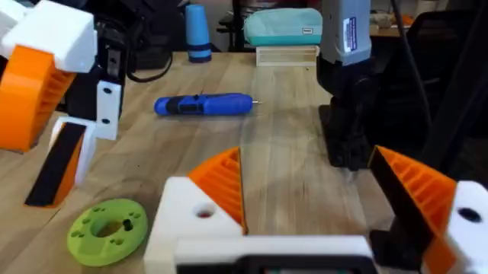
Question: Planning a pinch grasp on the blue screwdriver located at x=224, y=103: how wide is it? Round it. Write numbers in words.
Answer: Four centimetres.

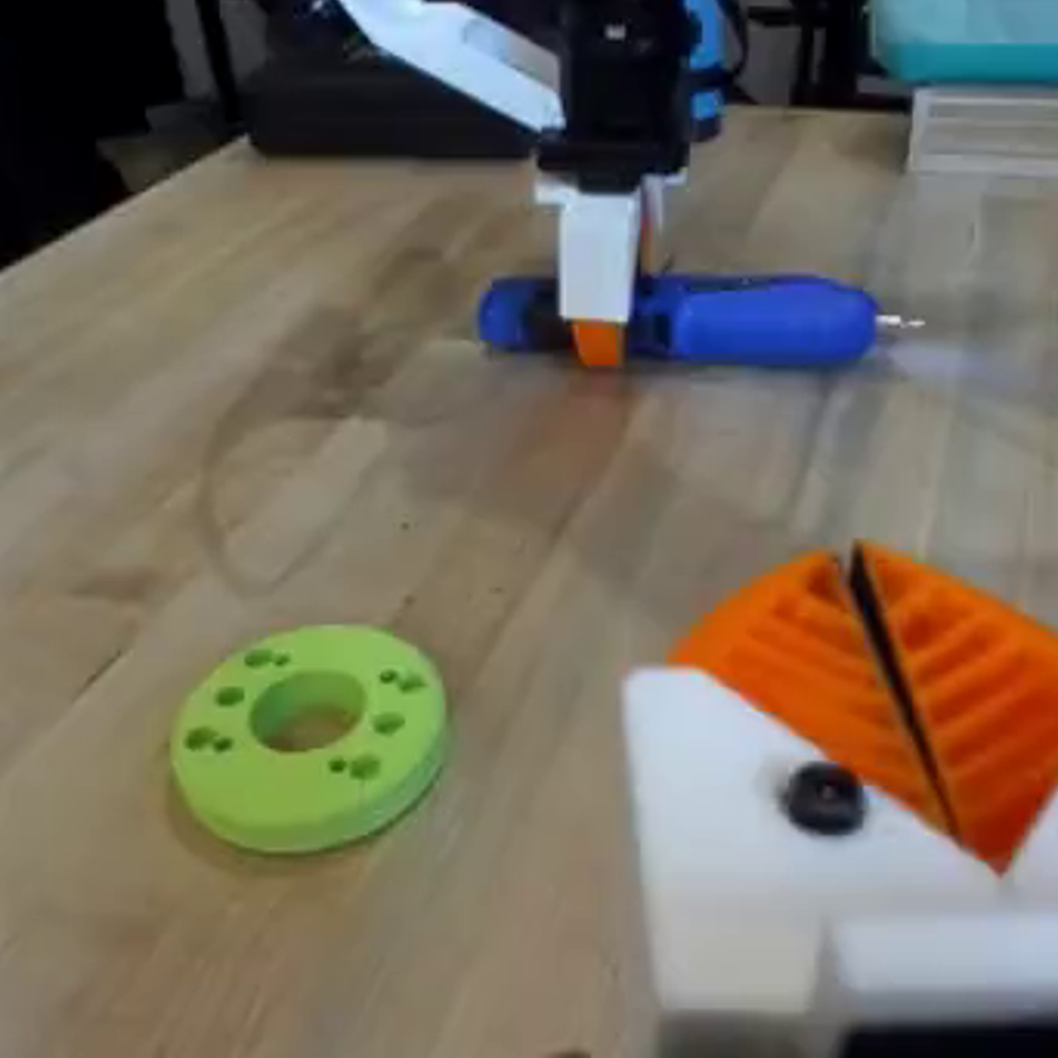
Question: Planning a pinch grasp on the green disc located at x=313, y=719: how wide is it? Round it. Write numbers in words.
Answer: Nine centimetres.

